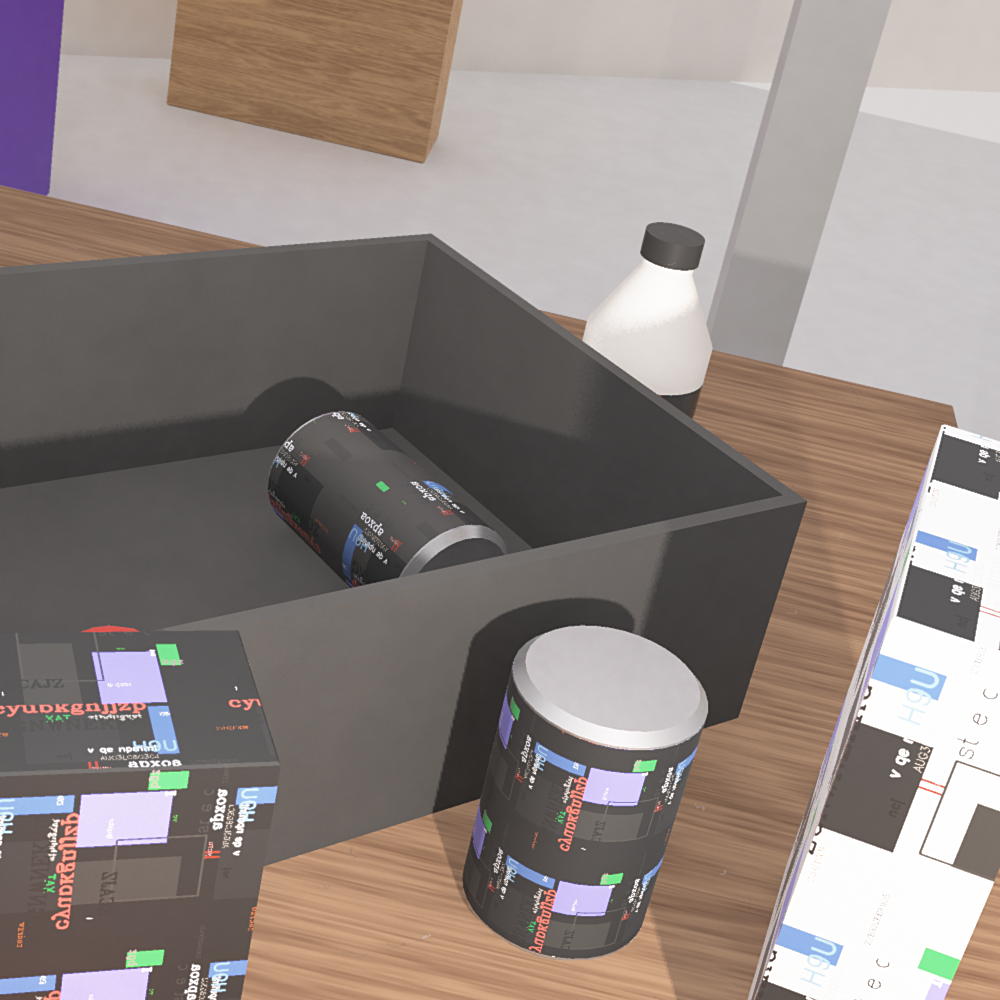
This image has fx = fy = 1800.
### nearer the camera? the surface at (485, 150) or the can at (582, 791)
can at (582, 791)

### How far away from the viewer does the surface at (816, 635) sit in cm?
93.5

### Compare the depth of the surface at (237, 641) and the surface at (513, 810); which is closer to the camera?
surface at (237, 641)

